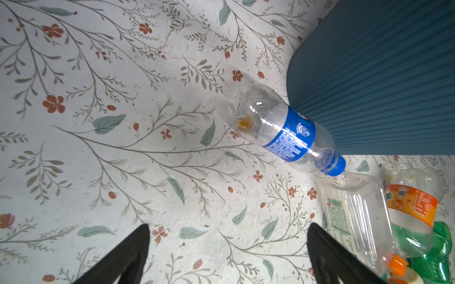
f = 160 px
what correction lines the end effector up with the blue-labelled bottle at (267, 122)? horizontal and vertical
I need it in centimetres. About 4.5cm to the right and 2.9cm up.
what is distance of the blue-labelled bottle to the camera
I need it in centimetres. Roughly 17.0cm.
